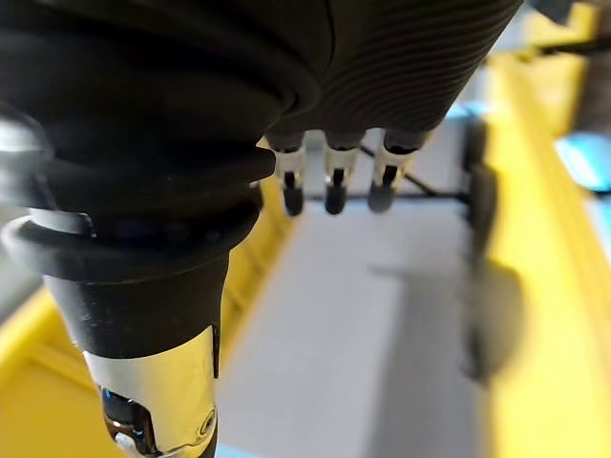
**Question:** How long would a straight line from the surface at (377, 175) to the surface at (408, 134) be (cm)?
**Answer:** Approx. 6.2cm

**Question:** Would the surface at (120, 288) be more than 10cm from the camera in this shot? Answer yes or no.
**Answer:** No

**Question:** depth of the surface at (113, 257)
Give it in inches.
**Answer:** Approx. 2.2in

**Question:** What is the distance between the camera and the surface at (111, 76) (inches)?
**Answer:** Approx. 1.5in

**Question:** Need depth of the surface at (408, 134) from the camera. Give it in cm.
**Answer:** Approx. 9.9cm

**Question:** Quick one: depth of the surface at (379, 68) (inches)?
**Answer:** Approx. 2.5in

